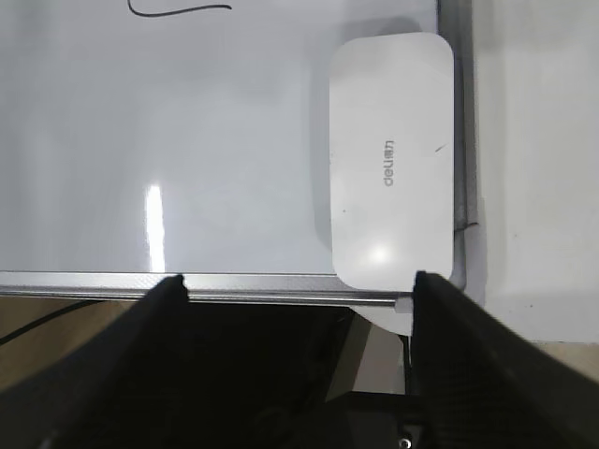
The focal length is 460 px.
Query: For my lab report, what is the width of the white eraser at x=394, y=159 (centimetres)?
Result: Maybe 6.0 centimetres.
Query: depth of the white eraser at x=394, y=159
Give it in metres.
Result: It's 0.227 metres away.
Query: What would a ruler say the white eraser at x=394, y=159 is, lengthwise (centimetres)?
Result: About 13.1 centimetres, I think.
